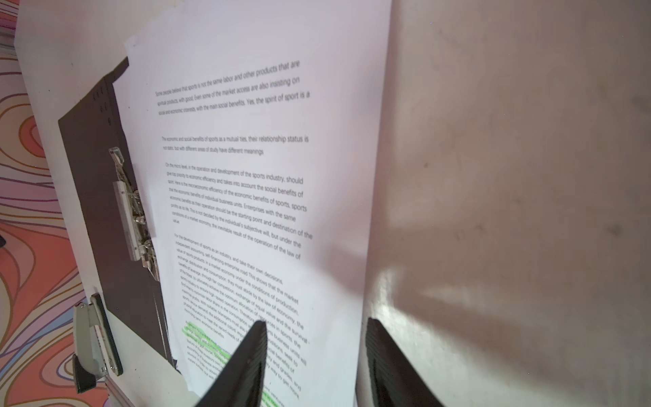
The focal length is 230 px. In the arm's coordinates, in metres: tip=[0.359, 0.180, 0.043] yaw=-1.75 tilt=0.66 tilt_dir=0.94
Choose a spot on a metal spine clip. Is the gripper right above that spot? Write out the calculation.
Metal spine clip: at (127, 197)
Where the gripper would land: (343, 298)
Error right in the image ≈ -0.252 m
Error up in the image ≈ 0.027 m
Image right, in the arm's axes = (cos(yaw), sin(yaw)) = (cos(-1.75), sin(-1.75)) = (-0.178, -0.984)
Image up, in the arm's axes = (-sin(yaw), cos(yaw)) = (0.984, -0.178)
Move = error right · image right + error up · image up = -0.252 · (-0.178, -0.984) + 0.027 · (0.984, -0.178) = (0.071, 0.243) m
Goal = tip + move = (0.359, 0.180) + (0.071, 0.243) = (0.430, 0.423) m
Distance to move = √(0.071² + 0.243²) = 0.253 m
Lined up (within 0.02 m)? 0.253 ≥ 0.02, so no
